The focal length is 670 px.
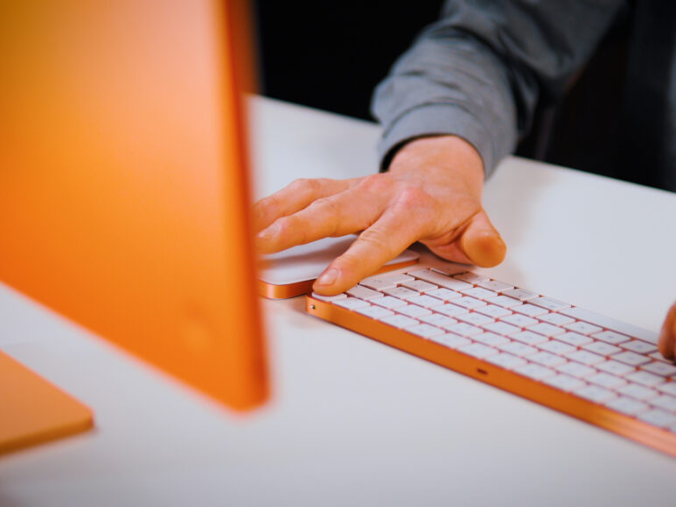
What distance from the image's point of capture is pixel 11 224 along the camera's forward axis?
0.88 feet

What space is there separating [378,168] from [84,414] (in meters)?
0.53

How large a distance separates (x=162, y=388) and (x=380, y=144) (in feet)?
1.62

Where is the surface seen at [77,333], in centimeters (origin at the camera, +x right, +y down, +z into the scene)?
(-17, 5, 44)

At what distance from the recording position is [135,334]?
23 cm

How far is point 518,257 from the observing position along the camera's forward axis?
0.59 m

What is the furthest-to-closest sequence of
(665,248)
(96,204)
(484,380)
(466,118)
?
(466,118)
(665,248)
(484,380)
(96,204)

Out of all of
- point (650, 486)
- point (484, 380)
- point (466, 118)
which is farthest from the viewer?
point (466, 118)

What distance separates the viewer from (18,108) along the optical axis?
0.79 feet

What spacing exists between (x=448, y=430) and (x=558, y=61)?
33.0 inches

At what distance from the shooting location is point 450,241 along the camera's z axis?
0.57 m

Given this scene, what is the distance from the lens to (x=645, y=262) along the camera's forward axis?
1.95 ft

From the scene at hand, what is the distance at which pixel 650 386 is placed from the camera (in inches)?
14.5

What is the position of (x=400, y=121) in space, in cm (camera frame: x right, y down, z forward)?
(8, -16, 80)

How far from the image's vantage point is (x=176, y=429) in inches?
13.7

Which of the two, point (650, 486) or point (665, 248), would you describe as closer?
point (650, 486)

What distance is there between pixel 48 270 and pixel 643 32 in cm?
112

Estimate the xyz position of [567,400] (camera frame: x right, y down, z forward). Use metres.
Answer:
(0.12, 0.08, 0.36)

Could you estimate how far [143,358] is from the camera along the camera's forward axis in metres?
0.23

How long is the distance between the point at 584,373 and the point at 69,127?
0.29 m

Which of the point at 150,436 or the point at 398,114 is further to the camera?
the point at 398,114

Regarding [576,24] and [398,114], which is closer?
[398,114]

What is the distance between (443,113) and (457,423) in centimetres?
51
